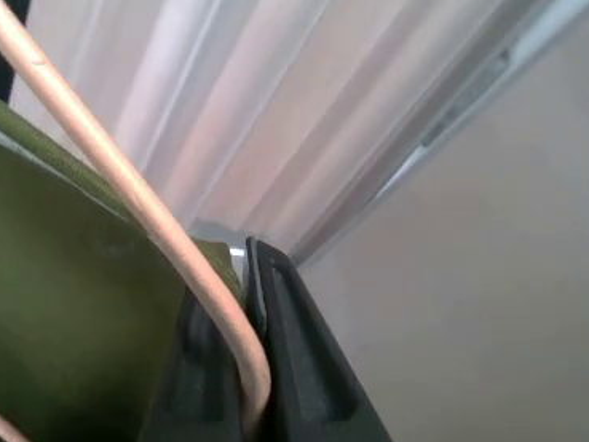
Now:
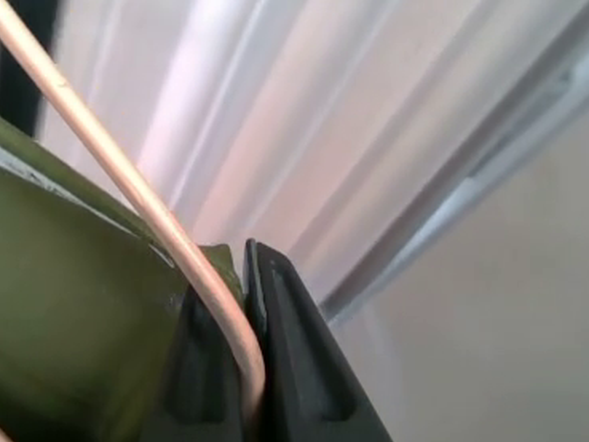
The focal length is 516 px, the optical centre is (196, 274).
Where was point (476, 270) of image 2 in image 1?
[423, 227]
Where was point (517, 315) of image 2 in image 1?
[453, 263]
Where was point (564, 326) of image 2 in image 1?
[489, 270]
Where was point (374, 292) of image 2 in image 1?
[336, 252]
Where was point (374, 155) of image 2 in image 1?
[342, 125]
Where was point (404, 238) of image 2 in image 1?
[365, 201]
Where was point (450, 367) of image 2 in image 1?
[396, 313]
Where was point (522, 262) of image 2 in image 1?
[460, 218]
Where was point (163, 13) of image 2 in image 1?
out of view
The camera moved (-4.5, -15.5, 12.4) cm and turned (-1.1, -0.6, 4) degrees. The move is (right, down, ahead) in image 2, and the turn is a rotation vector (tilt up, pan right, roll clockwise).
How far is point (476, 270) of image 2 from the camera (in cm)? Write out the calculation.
In image 1: (423, 227)
Lens distortion: small
Without the rotation = (423, 227) rotated by (1.1, 0.6, -4) degrees = (426, 201)
Parallax in y = 201 - 270 = -69 px
Pixels from centre = 201 - 274 = -73 px
Depth = (focal length · move down - pixels from centre · move ahead) / parallax = (516 · (-15.5) - (-73) · 12.4) / (-69) = (-7998 - (-905.2)) / (-69) = -7092.8 / (-69) = 102.8 cm
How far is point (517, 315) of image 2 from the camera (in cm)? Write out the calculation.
In image 1: (453, 263)
Lens distortion: small
Without the rotation = (453, 263) rotated by (1.1, 0.6, -4) degrees = (458, 235)
Parallax in y = 235 - 315 = -80 px
Pixels from centre = 235 - 274 = -39 px
Depth = (focal length · move down - pixels from centre · move ahead) / parallax = (516 · (-15.5) - (-39) · 12.4) / (-80) = (-7998 - (-483.6)) / (-80) = -7514.4 / (-80) = 93.9 cm
